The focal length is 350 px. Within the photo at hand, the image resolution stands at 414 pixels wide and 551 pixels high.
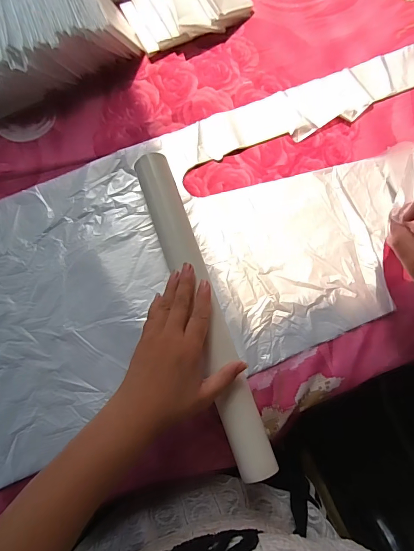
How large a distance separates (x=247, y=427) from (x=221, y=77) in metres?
0.424

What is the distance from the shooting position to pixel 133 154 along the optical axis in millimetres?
437

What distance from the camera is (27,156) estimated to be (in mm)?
443

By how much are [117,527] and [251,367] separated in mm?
237

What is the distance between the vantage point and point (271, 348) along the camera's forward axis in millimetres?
378

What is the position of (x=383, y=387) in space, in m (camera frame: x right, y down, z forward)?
(0.493, 0.318, 0.924)

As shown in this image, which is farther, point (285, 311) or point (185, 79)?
point (185, 79)

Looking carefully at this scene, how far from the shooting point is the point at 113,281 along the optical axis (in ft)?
1.313

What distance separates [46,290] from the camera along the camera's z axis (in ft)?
1.318

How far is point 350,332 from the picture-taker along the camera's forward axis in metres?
0.386

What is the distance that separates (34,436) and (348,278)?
388 mm

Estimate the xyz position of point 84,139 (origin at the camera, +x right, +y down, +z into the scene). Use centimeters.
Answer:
(-14.9, -16.1, 45.0)

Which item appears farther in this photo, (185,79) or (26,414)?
(185,79)

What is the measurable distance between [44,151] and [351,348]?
1.420 ft

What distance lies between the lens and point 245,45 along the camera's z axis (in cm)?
48.7

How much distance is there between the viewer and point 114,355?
1.239 feet

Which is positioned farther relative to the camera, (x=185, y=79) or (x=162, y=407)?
(x=185, y=79)

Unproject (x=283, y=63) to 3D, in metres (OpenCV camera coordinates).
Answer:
(0.098, -0.264, 0.481)

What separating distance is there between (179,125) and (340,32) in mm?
246

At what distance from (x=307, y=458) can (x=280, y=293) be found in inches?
11.73

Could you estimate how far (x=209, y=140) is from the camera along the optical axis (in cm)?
44.6

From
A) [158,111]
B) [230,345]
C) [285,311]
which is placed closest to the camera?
[230,345]

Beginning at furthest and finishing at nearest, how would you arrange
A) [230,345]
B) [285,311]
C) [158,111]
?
[158,111] > [285,311] > [230,345]
